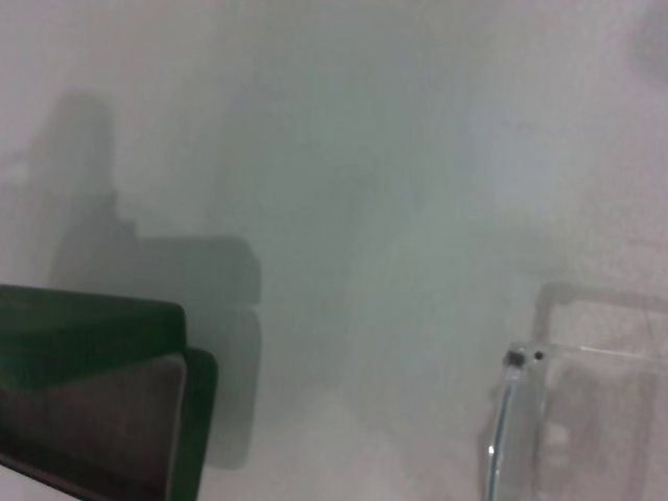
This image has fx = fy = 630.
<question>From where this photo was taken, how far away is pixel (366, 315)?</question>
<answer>about 258 mm</answer>
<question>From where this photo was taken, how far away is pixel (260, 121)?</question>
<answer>about 292 mm</answer>
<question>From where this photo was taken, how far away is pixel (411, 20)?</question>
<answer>about 264 mm</answer>
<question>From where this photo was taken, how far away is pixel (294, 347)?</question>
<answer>about 271 mm</answer>
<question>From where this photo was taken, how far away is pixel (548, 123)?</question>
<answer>about 234 mm</answer>
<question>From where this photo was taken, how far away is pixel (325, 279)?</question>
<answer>about 268 mm</answer>
